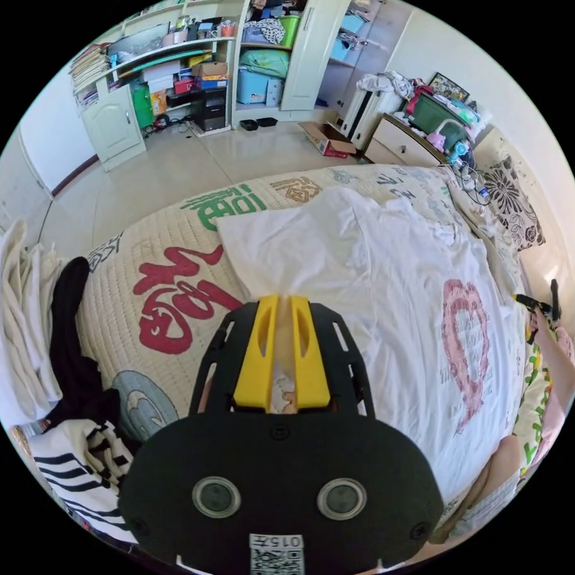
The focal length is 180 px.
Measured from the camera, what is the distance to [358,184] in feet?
1.03

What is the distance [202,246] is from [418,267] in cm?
32.1

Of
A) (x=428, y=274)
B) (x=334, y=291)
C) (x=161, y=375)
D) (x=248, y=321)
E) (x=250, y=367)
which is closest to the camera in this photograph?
(x=250, y=367)

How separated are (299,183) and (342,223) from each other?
0.11 metres

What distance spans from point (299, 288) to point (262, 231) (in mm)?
87

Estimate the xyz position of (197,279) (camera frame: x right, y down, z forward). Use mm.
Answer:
(-96, -10, 174)

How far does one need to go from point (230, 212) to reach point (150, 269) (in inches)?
4.88

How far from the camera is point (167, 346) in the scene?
14.3cm

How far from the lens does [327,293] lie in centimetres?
19.5

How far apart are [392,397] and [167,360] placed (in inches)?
9.71

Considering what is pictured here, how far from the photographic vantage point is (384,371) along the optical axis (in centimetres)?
16.7

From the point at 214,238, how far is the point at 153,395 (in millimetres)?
186

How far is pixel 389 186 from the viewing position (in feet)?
1.10

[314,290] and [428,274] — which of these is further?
[428,274]

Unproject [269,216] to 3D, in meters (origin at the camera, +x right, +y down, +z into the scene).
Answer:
(-0.024, -0.096, 0.226)

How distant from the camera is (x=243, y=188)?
9.69 inches

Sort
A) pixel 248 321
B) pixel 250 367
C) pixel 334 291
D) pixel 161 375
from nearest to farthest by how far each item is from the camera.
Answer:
pixel 250 367 < pixel 248 321 < pixel 161 375 < pixel 334 291

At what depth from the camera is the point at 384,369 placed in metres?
0.17

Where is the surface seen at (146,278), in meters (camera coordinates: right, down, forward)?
(-0.158, -0.011, 0.161)

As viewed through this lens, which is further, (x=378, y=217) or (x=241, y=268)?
(x=378, y=217)

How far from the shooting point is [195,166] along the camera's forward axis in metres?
0.91

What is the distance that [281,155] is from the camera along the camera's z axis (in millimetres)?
1061

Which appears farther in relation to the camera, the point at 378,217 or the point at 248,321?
the point at 378,217
